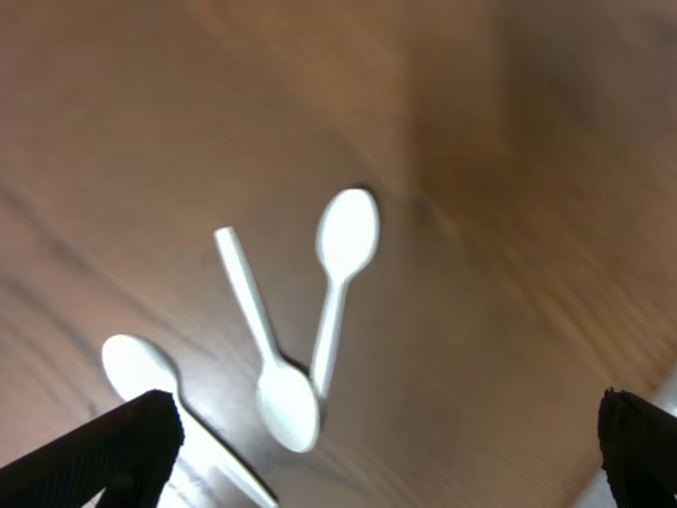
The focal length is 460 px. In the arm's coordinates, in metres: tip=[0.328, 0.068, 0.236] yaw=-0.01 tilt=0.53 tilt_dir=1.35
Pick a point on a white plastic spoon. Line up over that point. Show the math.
White plastic spoon: at (350, 225)
Spot straight below the gripper: (342, 319)
Gap right in the picture ~ 0.004 m
Gap up in the picture ~ 0.069 m
Picture right, in the arm's axes = (cos(yaw), sin(yaw)) = (cos(-0.01), sin(-0.01)) = (1.000, -0.010)
Picture up, in the arm's axes = (-sin(yaw), cos(yaw)) = (0.010, 1.000)
Move = gap right * picture right + gap up * picture up = 0.004 * (1.000, -0.010) + 0.069 * (0.010, 1.000) = (0.005, 0.069) m
Target = tip + move = (0.328, 0.068) + (0.005, 0.069) = (0.333, 0.137) m
Length of the move = sqrt(0.005**2 + 0.069**2) = 0.069 m
Lined up before moving (within 0.02 m)? 0.069 >= 0.02, so no
